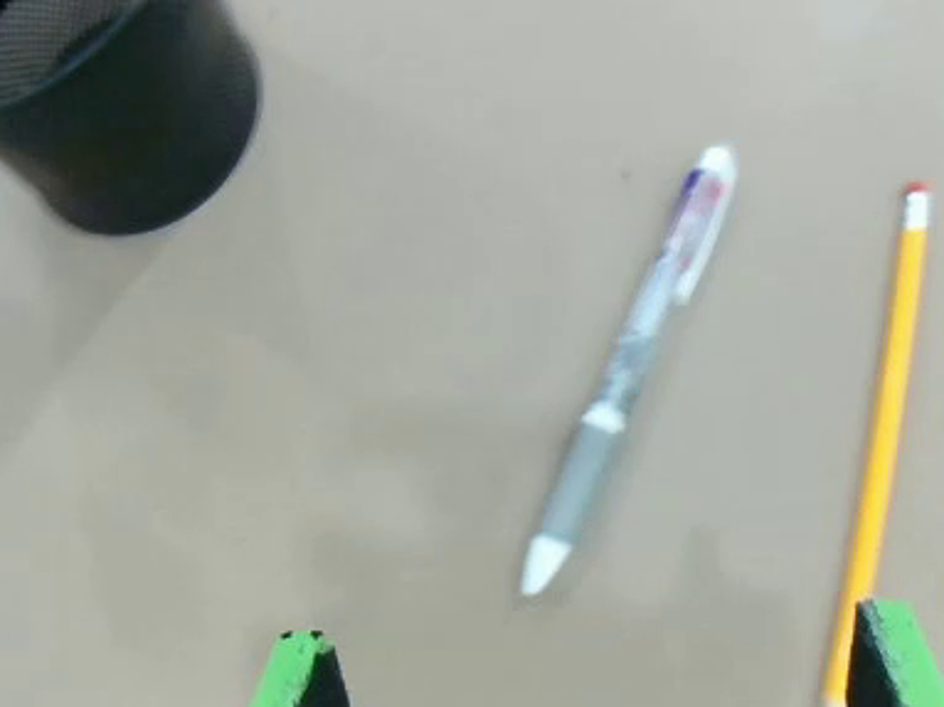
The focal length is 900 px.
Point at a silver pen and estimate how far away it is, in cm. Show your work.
Pixel: (706, 193)
Edges: (532, 595), (728, 149)
Size in pixels = √((728 − 532)² + (595 − 149)²) = 487 px
Physical size ≈ 14.7 cm
Depth = focal length × physical size ÷ size in pixels = 900 × 14.7 ÷ 487 = 27.2 cm
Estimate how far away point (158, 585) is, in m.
0.235
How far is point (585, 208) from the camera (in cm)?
26.2
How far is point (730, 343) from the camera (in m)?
0.265
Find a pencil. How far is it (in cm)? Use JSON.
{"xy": [918, 203], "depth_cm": 27.6}
